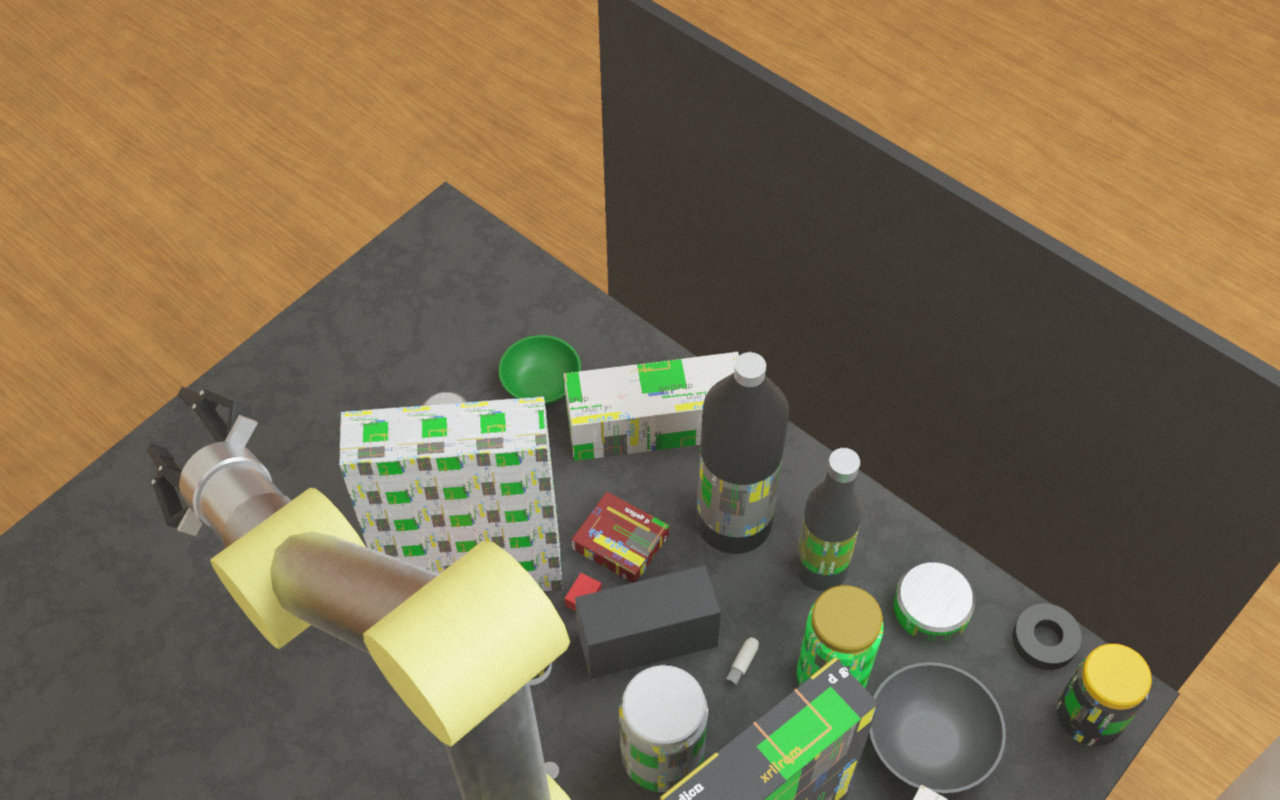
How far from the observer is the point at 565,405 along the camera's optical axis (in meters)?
1.764

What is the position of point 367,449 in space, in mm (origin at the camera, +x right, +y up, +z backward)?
(-257, -47, -1377)

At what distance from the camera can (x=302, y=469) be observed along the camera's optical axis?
171.6 centimetres

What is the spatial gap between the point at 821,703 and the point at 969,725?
13.28 inches

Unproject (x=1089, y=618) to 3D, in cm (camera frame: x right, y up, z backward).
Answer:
(67.9, -33.0, -220.2)

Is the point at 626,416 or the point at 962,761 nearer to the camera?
the point at 962,761

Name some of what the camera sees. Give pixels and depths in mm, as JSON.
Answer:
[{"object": "box", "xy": [620, 537], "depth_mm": 1637}]

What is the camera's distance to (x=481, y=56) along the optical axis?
10.825 feet

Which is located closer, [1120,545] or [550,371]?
[550,371]

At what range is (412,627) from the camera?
0.915 m

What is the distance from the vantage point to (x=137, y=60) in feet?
10.816

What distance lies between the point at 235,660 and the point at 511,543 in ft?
1.105

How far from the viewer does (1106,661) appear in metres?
1.457

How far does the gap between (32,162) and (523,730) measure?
99.67 inches

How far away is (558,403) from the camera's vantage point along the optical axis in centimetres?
176.6

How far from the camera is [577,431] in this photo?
1.668 meters

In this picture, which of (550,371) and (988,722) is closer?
(988,722)

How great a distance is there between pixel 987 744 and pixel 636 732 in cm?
38.1
